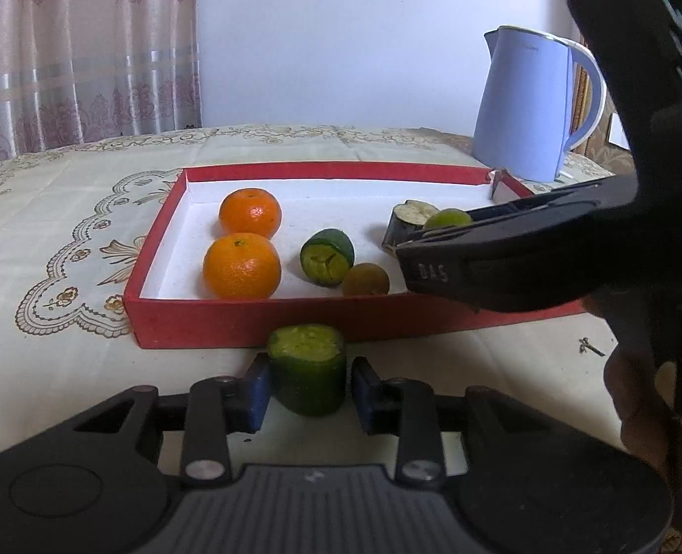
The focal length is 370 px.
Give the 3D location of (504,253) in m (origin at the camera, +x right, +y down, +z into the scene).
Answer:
(0.044, -0.006, 0.092)

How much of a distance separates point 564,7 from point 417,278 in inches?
45.87

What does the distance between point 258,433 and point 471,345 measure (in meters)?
0.12

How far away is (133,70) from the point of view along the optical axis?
88.7cm

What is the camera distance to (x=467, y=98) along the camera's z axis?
3.312 feet

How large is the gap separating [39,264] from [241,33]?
113.4 centimetres

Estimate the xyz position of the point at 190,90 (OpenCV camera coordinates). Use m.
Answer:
(-0.536, -0.680, 1.133)

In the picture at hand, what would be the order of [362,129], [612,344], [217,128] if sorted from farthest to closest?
[362,129] > [217,128] > [612,344]

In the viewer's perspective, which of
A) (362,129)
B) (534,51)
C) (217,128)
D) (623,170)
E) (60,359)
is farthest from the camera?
(623,170)

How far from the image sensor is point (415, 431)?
75 mm

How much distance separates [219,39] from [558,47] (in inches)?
42.81

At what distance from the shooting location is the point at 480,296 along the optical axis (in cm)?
10.3

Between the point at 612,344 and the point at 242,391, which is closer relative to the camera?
the point at 242,391

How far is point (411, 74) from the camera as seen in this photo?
1005 mm

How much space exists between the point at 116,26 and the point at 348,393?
1.16 meters

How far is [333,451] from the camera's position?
0.14 metres

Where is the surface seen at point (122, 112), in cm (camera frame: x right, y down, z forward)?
(-66.2, -51.0, 90.7)

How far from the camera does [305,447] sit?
13.8 cm

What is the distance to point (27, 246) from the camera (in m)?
0.24

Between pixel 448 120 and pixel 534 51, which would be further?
pixel 448 120

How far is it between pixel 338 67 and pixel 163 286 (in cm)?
106.5

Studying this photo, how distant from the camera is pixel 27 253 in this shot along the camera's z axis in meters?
0.23

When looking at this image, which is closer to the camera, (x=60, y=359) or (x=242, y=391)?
(x=242, y=391)
